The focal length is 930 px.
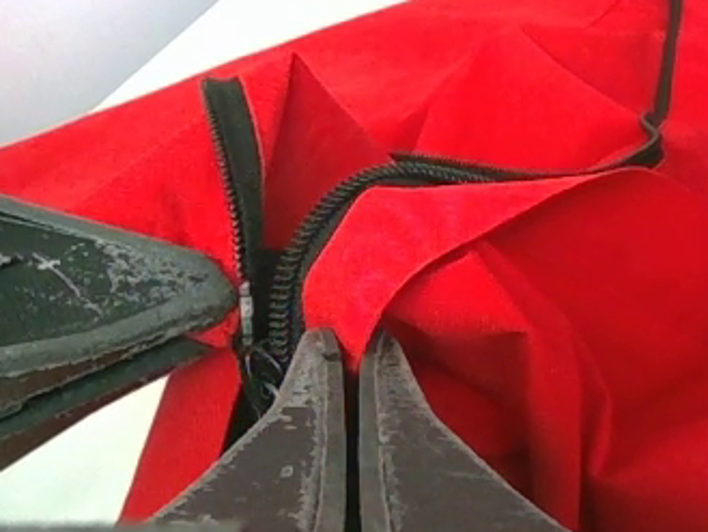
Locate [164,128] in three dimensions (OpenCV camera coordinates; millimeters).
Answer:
(-116, -85, 568)

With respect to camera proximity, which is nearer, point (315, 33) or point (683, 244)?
point (683, 244)

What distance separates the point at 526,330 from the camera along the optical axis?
0.135 metres

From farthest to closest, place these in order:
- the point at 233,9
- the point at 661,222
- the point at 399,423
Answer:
the point at 233,9
the point at 661,222
the point at 399,423

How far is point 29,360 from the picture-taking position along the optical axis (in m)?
0.141

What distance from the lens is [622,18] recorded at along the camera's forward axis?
495mm

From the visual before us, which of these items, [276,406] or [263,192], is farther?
[263,192]

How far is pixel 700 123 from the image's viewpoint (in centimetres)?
39.0

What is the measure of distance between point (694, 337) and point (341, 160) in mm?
79

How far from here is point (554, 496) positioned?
0.139 metres

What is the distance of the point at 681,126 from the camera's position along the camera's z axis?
39.0 cm

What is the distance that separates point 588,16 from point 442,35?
82mm

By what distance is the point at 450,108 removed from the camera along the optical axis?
0.417 metres

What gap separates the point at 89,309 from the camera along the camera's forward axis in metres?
0.154

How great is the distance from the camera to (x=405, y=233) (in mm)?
142

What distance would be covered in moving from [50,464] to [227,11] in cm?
43.0

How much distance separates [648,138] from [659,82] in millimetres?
65

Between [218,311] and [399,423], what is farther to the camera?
[218,311]

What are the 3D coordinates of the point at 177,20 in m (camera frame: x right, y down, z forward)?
(-0.151, -0.210, 0.792)

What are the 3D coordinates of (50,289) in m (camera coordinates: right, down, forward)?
(-0.050, 0.004, 0.154)

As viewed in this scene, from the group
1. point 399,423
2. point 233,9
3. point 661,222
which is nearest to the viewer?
point 399,423

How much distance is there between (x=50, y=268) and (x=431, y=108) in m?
0.290

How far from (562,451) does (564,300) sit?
0.115 feet
